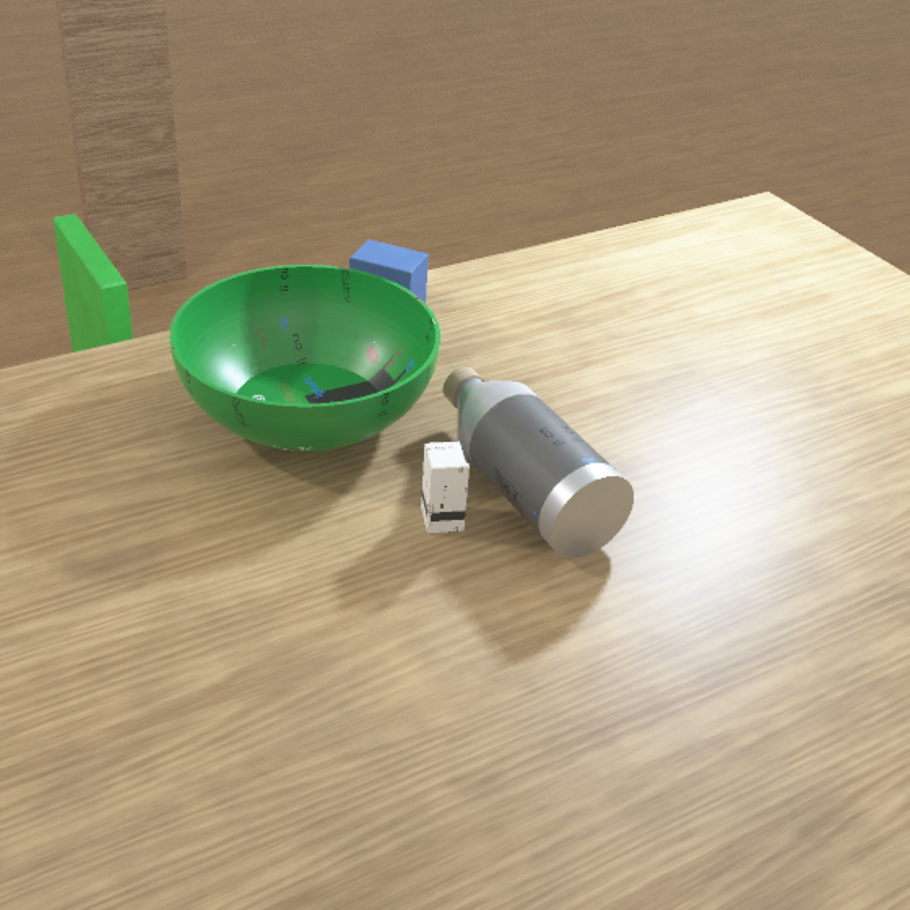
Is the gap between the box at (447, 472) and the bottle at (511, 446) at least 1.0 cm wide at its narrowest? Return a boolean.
True
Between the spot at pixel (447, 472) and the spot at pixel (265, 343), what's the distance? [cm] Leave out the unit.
24.8
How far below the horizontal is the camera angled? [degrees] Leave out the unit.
37
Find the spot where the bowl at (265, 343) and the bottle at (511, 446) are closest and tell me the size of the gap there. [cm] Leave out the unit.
1.2
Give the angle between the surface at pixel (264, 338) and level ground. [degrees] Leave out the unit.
47
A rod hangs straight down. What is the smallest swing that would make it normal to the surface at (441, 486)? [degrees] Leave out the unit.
90
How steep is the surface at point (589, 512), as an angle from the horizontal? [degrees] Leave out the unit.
90
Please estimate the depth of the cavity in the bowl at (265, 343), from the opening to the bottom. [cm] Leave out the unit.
6.7
